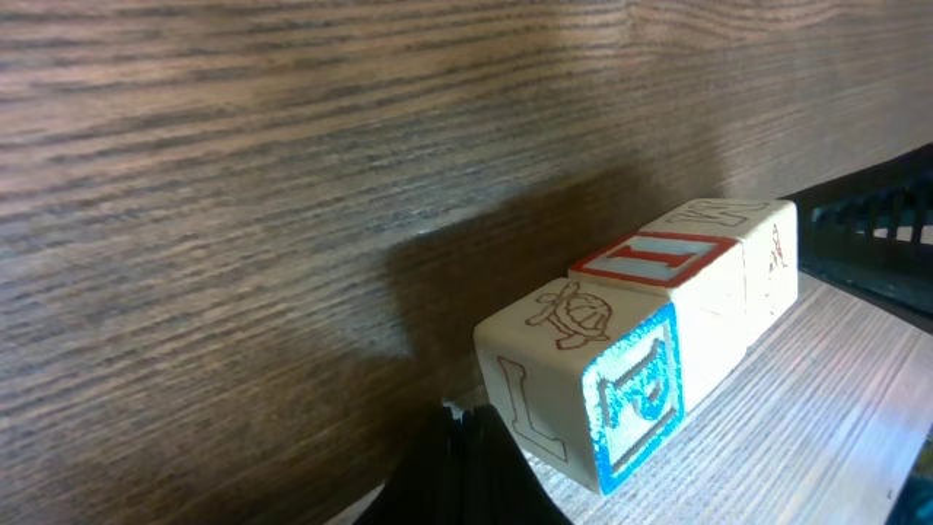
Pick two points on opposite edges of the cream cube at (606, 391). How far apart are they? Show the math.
True size ≈ 4.0 cm
Opposite edges: (540, 289), (647, 455)
Apparent size = sqrt((647 - 540)^2 + (455 - 289)^2) = 197 px
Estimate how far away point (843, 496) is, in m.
0.308
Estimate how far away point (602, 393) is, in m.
0.083
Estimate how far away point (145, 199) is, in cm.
6.6
